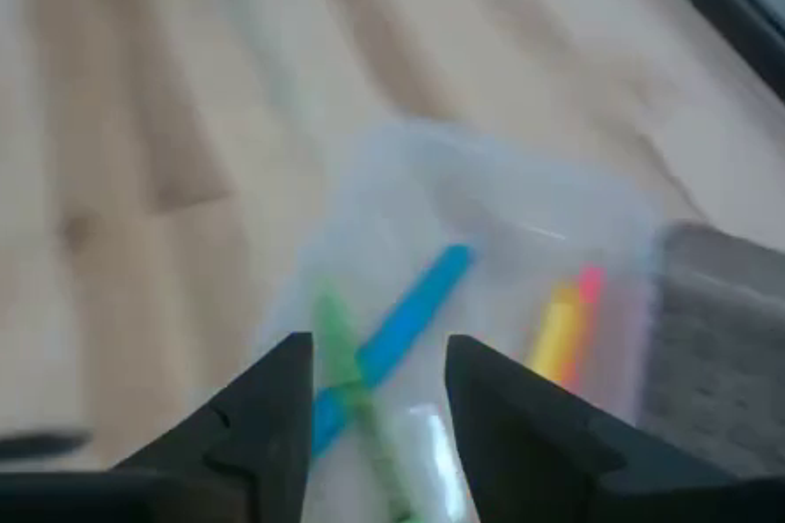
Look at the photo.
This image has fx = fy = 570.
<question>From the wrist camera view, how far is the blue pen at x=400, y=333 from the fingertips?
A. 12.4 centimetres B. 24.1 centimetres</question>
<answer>A</answer>
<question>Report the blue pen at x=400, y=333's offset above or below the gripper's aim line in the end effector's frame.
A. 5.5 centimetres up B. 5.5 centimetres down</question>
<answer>B</answer>
